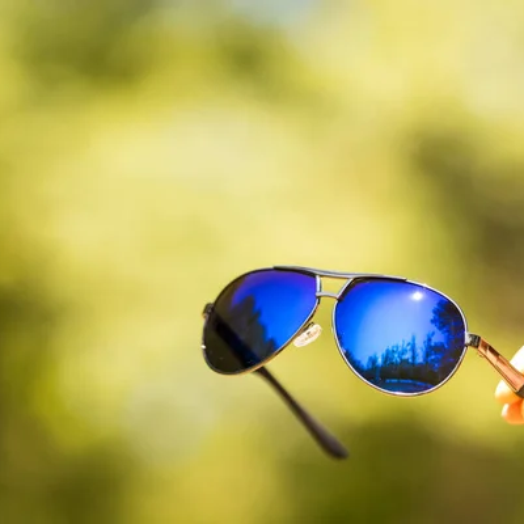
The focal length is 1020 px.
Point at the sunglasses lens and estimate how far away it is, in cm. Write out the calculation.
Position in the image: (400, 334)
Endpoints: (337, 307), (459, 360)
Apparent size = sqrt((459 - 337)^2 + (360 - 307)^2) = 133 px
Physical size: about 5.8 cm
Distance = focal length * physical size / apparent size = 1020 * 5.8 / 133 = 44.5 cm
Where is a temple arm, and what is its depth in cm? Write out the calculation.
Position in the image: (287, 398)
Endpoints: (203, 308), (343, 457)
Apparent size = sqrt((343 - 203)^2 + (457 - 308)^2) = 204 px
Physical size: about 11.4 cm
Distance = focal length * physical size / apparent size = 1020 * 11.4 / 204 = 57.0 cm
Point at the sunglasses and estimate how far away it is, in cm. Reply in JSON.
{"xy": [363, 334], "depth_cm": 45.7}
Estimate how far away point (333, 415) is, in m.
0.726
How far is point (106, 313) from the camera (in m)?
0.728
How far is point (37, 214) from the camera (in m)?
0.738
